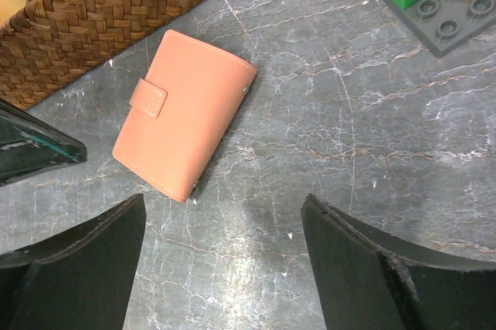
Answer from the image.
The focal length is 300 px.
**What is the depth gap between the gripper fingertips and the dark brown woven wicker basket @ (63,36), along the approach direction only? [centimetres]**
Roughly 14.5 centimetres.

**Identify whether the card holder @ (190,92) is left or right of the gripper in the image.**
For the card holder @ (190,92), it's left.

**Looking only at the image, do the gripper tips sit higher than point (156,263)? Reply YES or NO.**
YES.

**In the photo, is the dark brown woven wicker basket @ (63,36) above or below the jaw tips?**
In the photo, the dark brown woven wicker basket @ (63,36) is above the jaw tips.

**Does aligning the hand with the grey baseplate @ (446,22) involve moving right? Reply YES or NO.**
YES.

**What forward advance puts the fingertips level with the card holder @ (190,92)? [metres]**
Roughly 0.086 metres.

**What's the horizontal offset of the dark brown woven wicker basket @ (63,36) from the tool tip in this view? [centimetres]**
Close to 12.7 centimetres left.

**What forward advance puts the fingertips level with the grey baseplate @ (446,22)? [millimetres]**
Approx. 73 millimetres.

